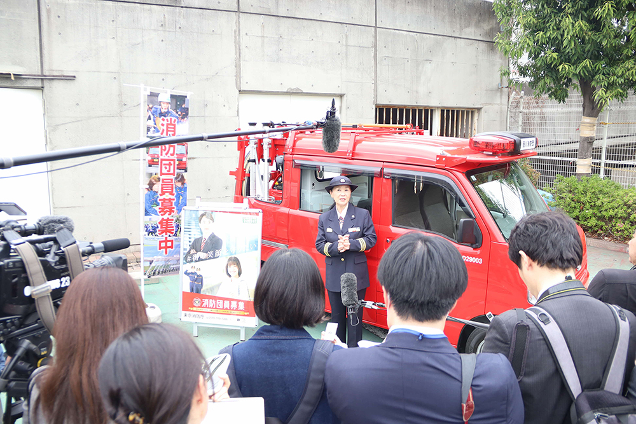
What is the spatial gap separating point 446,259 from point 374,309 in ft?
10.0

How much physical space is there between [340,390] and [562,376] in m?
0.85

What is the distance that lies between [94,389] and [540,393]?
165cm

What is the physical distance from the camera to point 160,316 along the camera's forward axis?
507cm

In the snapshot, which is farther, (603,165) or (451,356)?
(603,165)

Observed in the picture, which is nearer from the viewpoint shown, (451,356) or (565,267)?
(451,356)

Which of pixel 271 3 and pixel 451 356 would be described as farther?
pixel 271 3

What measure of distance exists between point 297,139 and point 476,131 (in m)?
7.90

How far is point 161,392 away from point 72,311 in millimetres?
767

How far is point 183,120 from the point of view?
6.23 metres

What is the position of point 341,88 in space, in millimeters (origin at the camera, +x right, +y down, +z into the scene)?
(493, -2564, 9656)

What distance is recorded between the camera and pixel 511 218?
4.05 meters

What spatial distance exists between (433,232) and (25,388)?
10.6 feet

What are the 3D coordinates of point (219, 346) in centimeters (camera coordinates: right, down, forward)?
(-107, 146, 506)

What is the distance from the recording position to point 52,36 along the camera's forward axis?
712 cm

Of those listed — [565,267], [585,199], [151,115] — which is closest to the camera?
[565,267]

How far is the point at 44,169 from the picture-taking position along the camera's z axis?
7301 mm

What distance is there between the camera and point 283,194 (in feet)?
17.5

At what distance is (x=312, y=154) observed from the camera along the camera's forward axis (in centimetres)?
505

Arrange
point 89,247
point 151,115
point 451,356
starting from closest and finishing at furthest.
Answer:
point 451,356, point 89,247, point 151,115

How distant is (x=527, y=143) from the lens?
4266 mm

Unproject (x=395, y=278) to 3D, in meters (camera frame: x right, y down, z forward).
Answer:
(0.28, 0.25, 1.71)

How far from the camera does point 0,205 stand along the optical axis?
10.3 ft
